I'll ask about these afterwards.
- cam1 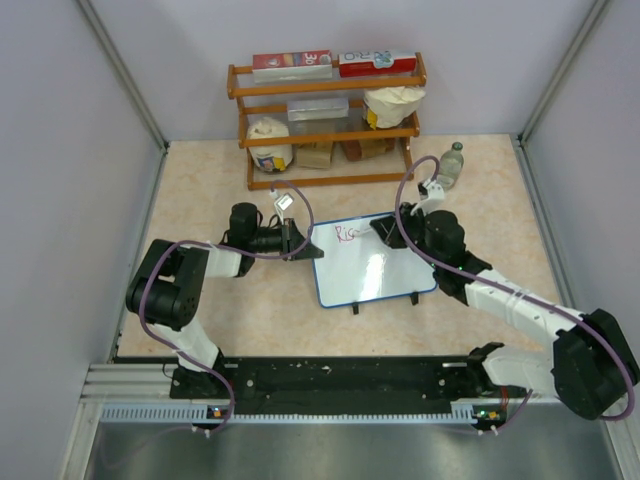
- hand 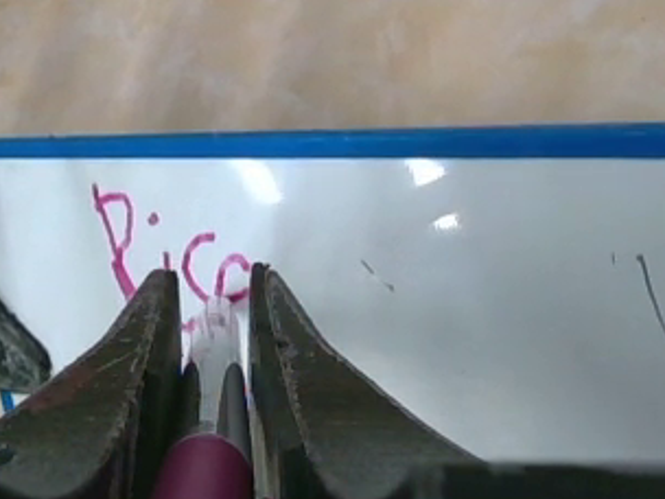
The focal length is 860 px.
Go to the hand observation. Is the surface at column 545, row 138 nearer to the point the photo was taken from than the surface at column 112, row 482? no
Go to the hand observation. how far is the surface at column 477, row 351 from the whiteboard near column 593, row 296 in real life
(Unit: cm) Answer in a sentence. I'd say 2.9 centimetres.
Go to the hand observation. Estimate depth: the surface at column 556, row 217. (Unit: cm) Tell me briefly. Roughly 16.7 centimetres from the viewpoint.
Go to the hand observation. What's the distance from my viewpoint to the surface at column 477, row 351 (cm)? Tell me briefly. About 18.8 centimetres from the camera.
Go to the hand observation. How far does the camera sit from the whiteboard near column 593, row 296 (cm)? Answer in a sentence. It's 17.0 centimetres away.
